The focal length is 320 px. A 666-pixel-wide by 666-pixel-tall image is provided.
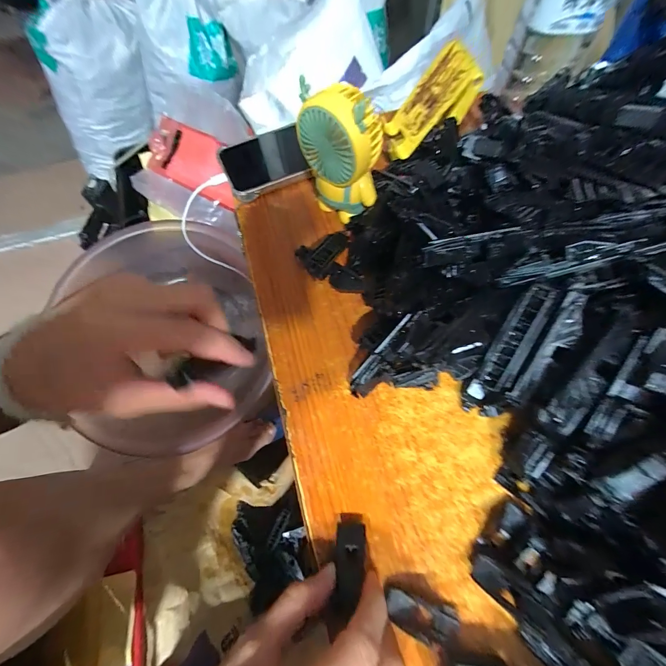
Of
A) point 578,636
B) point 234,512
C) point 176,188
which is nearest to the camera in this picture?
point 578,636

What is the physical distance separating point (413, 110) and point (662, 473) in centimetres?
34.7

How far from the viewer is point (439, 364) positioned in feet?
0.712

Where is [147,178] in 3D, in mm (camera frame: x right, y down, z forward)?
(-450, -377, 769)

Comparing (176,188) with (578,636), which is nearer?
(578,636)

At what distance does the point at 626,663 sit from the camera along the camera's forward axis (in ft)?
0.490

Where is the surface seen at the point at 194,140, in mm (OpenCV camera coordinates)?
(-331, -458, 754)

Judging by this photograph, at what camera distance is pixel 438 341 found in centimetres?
21.7

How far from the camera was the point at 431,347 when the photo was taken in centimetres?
21.8

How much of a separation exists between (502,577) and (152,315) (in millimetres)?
243

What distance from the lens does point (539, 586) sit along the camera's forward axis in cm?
18.1

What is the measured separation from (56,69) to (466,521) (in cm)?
129.0

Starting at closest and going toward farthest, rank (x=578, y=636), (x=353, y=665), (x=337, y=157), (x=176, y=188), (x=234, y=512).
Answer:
(x=353, y=665) < (x=578, y=636) < (x=337, y=157) < (x=234, y=512) < (x=176, y=188)

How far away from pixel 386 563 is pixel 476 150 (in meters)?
0.310

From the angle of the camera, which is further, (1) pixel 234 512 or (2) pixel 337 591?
(1) pixel 234 512

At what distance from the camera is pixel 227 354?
178 mm

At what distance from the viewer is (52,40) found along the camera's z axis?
0.807 metres

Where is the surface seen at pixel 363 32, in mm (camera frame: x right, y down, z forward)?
(69, -681, 718)

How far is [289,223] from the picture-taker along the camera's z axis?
0.327m

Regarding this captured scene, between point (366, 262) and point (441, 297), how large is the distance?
0.239ft

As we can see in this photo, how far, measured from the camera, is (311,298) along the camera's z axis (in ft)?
0.932

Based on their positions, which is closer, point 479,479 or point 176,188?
point 479,479

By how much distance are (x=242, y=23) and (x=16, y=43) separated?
193.1 cm
